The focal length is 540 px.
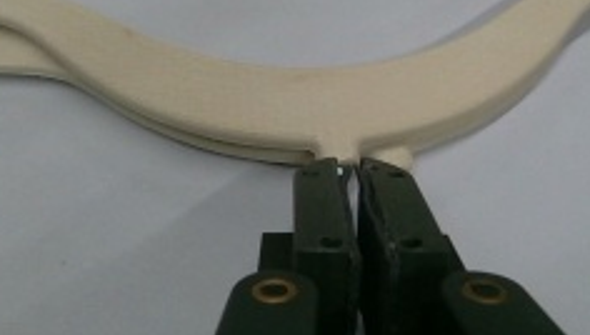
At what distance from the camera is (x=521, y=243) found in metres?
0.113

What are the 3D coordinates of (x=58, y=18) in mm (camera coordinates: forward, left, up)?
(102, 45, 28)

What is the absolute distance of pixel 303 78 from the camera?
0.330ft

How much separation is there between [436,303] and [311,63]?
7.3cm

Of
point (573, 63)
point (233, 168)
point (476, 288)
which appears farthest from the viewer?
point (573, 63)

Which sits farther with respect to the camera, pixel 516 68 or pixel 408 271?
pixel 516 68

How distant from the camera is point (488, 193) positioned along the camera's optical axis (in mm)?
117

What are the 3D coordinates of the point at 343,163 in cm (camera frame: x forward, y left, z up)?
(9.6, -0.9, 0.1)

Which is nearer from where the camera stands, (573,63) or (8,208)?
(8,208)

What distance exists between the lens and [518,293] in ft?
0.218

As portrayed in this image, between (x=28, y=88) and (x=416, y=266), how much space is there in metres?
0.094

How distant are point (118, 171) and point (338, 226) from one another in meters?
0.057

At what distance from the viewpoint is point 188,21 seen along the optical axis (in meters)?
0.130

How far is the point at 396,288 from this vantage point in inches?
2.81

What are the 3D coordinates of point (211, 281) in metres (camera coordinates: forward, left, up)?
(0.105, 0.016, -0.022)

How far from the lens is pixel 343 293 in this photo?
0.239ft

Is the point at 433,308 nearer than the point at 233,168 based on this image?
Yes

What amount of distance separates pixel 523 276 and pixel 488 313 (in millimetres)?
52

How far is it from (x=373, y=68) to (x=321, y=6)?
4.0 centimetres

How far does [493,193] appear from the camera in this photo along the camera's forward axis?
0.117 metres

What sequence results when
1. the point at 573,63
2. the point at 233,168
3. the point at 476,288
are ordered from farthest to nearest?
the point at 573,63, the point at 233,168, the point at 476,288

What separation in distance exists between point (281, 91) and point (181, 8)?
0.047m

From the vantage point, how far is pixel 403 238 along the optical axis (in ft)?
0.241
